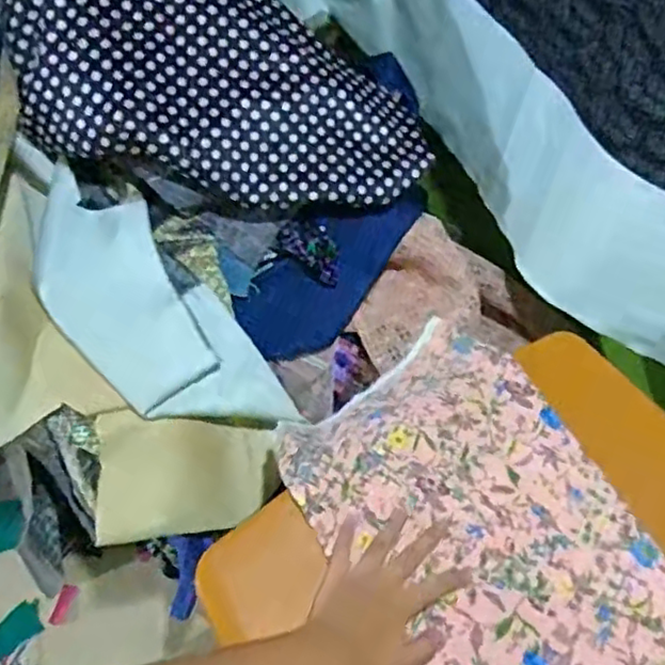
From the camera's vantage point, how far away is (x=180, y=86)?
2.551 ft

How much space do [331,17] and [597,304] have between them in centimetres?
67.7

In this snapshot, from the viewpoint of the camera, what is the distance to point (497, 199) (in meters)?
0.95

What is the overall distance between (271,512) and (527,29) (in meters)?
0.60

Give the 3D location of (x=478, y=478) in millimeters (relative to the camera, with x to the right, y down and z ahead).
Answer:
(135, 134, 638)

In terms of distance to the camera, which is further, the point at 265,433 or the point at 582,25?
the point at 265,433

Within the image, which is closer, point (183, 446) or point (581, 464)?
point (581, 464)

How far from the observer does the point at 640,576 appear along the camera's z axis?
0.59m

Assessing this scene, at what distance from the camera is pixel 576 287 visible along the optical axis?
85.2cm

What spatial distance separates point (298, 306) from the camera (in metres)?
0.85

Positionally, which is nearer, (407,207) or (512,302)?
(407,207)

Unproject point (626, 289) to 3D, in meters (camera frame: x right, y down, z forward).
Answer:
(0.345, -0.051, 0.809)

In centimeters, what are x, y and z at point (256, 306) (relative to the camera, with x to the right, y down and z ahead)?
(-9.4, -3.2, 85.0)

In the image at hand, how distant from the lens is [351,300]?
2.839 feet

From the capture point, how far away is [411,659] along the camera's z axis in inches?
21.58

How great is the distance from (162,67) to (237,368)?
1.163 feet

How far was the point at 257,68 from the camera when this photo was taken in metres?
0.81

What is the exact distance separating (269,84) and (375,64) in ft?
0.60

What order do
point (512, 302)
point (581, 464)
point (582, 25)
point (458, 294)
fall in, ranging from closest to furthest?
point (581, 464) < point (582, 25) < point (458, 294) < point (512, 302)

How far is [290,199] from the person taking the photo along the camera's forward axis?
2.686 ft

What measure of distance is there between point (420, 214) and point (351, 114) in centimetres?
15.2

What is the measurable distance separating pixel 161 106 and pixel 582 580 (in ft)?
2.09

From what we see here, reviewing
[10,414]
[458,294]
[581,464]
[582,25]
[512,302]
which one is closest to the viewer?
[581,464]
